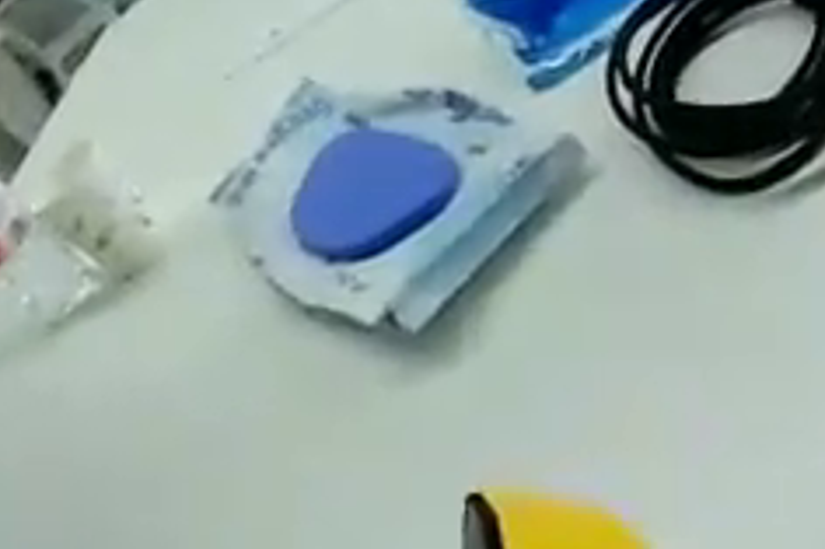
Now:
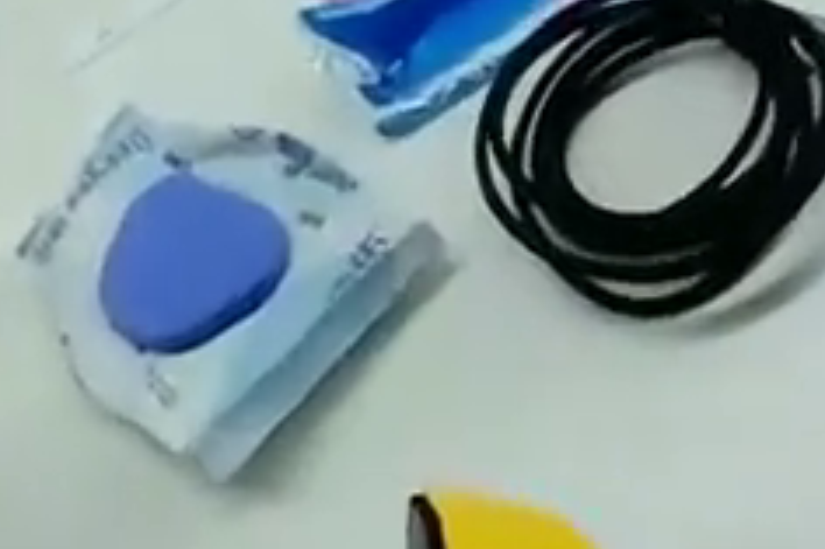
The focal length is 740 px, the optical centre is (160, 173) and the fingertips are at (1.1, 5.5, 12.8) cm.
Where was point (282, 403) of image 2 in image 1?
[455, 276]
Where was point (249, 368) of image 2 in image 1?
[428, 256]
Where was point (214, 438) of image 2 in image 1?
[404, 302]
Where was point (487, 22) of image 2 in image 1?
out of view
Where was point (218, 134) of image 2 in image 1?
[392, 96]
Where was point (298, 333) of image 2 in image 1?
[467, 225]
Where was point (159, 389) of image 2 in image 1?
[349, 284]
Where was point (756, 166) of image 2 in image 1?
[812, 80]
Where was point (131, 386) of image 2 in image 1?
[323, 286]
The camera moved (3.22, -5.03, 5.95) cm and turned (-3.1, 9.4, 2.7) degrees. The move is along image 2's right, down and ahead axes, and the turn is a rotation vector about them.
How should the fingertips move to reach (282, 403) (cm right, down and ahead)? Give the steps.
Same point in image 1: (455, 276)
Lens distortion: large, but it has little effect on this depth
Corrected for the turn = (455, 276) rotated by (3.1, -9.4, -2.7) degrees = (324, 221)
Shift in y = 221 - 403 = -182 px
Pixels from centre = 221 - 173 = 48 px
Depth = (focal length * move down - pixels from centre * move ahead) / shift = (740 * (-5.03) - 48 * 5.95) / (-182) = (-3722.2 - 285.6) / (-182) = -4007.8 / (-182) = 22.0 cm
Right of the camera: about 3.8 cm
Down from the camera: about 7.2 cm
From the fingertips = (right, down, depth) - fingertips = (3.8, 7.2, 22.0) - (1.1, 5.5, 12.8) = (2.7, 1.7, 9.2) cm
Between the fingers? no
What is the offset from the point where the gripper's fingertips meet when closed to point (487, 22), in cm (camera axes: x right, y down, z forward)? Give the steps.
Same point in image 1: out of view, so can't triangulate
Estimated depth: about 26.6 cm
Right of the camera: about 12.8 cm
Down from the camera: about -5.9 cm
From the fingertips = (right, down, depth) - fingertips = (12.8, -5.9, 26.6) - (1.1, 5.5, 12.8) = (11.7, -11.4, 13.8) cm
Between the fingers? no
